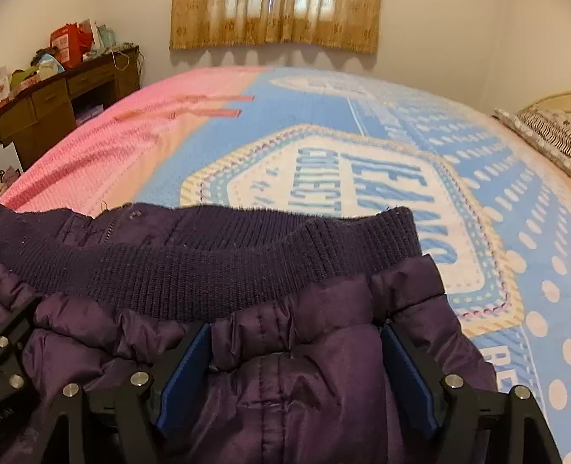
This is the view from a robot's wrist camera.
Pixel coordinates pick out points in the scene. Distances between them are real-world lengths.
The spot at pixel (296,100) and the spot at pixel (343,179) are 34.3 centimeters apart.
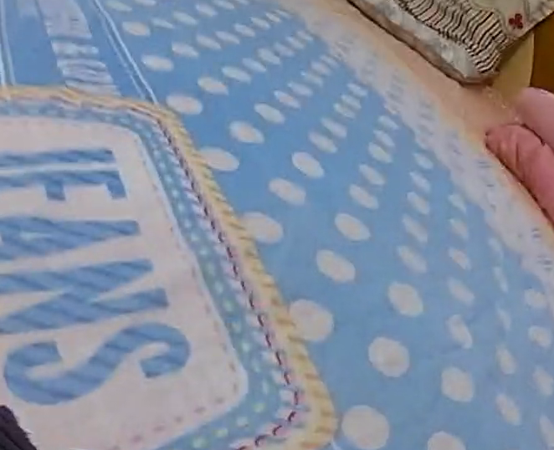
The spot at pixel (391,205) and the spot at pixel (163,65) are 24.3 centimeters apart.
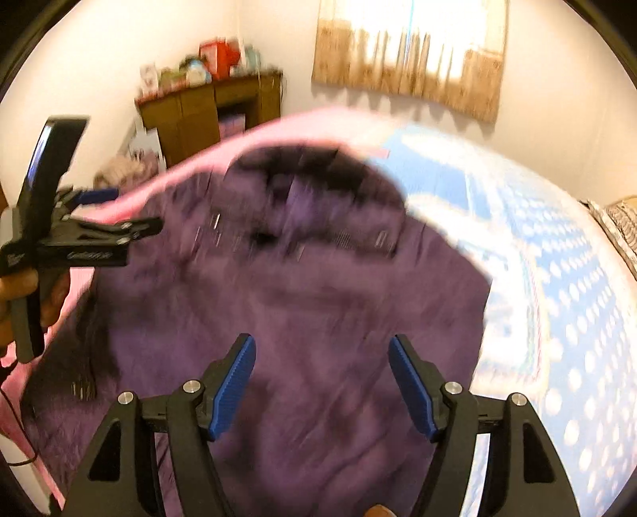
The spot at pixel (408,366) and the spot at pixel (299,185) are 29.4 centimeters apart.
